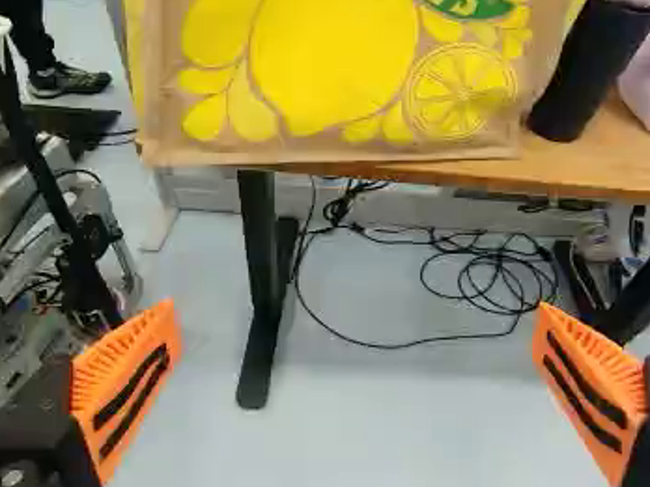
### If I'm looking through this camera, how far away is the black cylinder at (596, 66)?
0.481 m

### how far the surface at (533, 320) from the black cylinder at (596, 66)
0.828 m

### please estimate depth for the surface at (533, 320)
1.162 m

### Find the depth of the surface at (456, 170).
0.506 m

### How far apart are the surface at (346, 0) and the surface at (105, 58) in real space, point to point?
1.920 m

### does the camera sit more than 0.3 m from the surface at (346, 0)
yes

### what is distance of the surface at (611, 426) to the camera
0.125 m

